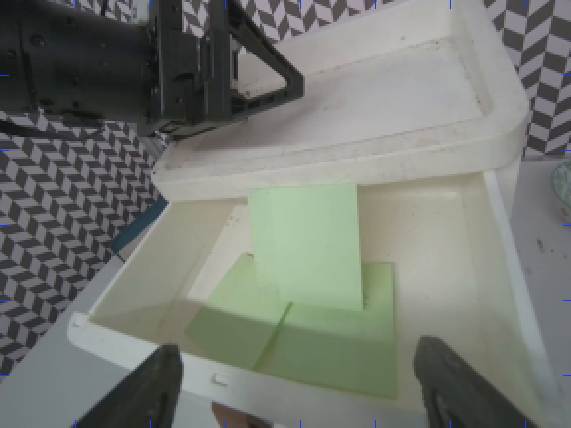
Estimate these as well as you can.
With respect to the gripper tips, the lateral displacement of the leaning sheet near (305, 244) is 1.6 cm to the right.
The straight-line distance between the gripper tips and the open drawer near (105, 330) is 14.5 cm.
